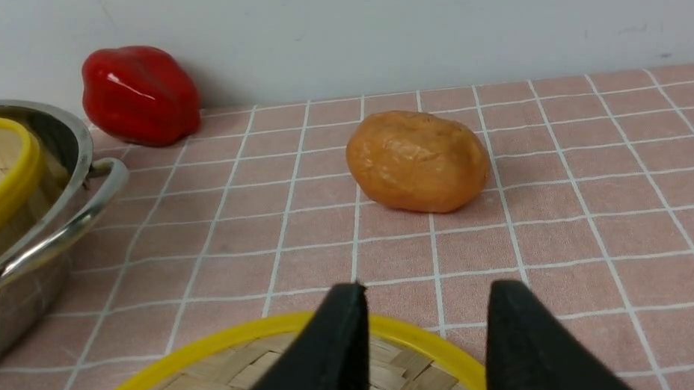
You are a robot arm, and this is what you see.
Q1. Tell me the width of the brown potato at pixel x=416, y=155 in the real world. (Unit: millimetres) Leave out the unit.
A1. 56

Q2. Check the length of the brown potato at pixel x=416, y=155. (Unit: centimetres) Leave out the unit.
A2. 8.4

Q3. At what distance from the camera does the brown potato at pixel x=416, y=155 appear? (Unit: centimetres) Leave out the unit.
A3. 36.8

